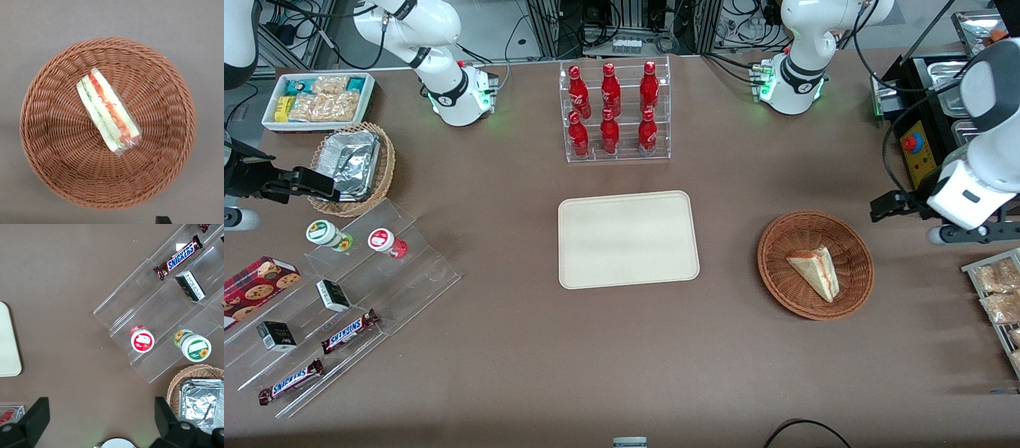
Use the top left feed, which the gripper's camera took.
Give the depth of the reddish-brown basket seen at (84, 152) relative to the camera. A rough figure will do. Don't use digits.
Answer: Nineteen inches
